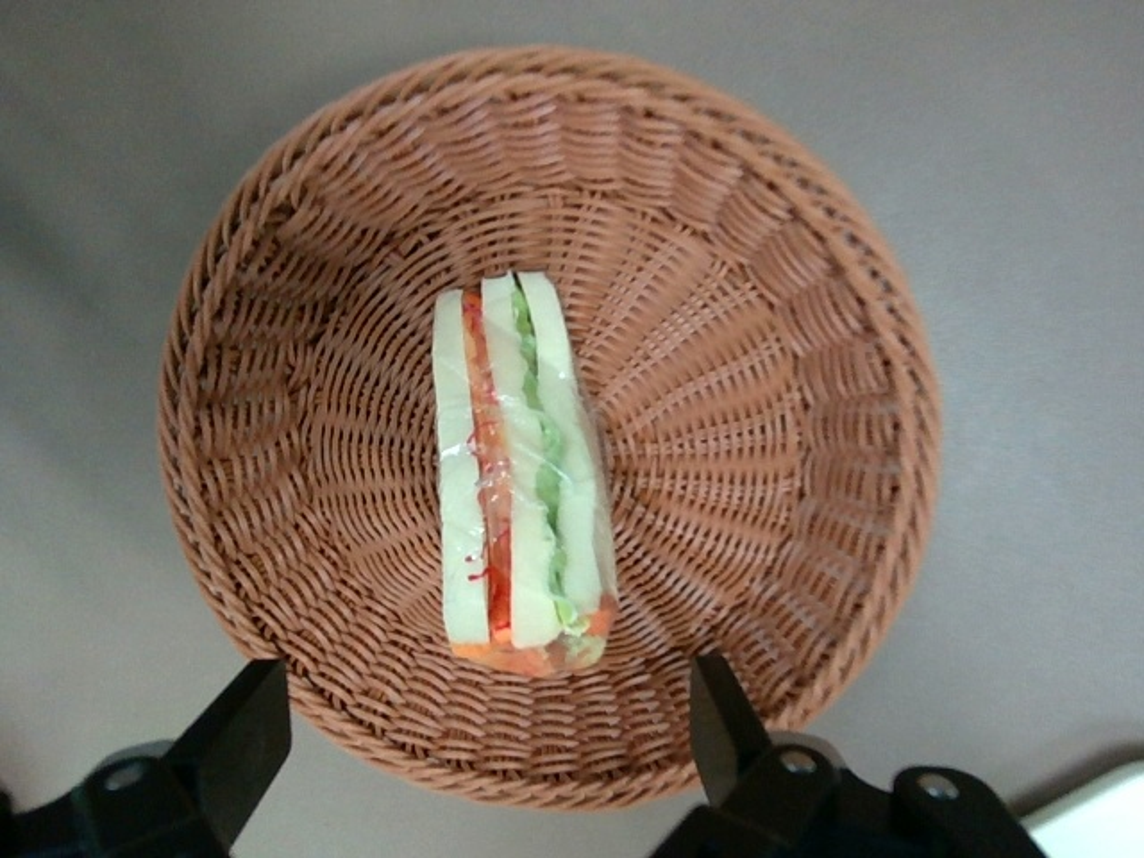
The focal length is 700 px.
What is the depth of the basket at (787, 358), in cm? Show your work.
Physical size ≈ 28.9 cm
Opposite edges: (209, 603), (885, 248)
Size in the image = √((885 - 209)² + (603 - 248)²) = 764 px
Distance = focal length × physical size / size in the image = 700 × 28.9 / 764 = 26.5 cm
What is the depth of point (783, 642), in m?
0.28
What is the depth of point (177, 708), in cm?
37.0
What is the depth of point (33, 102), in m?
0.29
